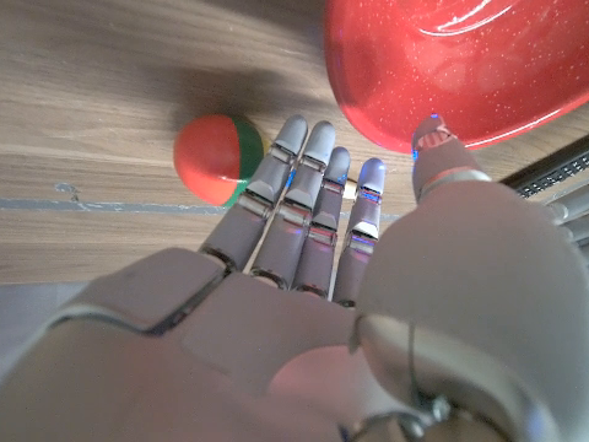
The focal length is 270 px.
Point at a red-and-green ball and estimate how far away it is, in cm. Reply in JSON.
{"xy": [217, 147], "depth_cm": 16.2}
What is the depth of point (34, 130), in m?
0.178
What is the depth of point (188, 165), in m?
0.164
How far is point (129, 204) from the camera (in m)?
0.267
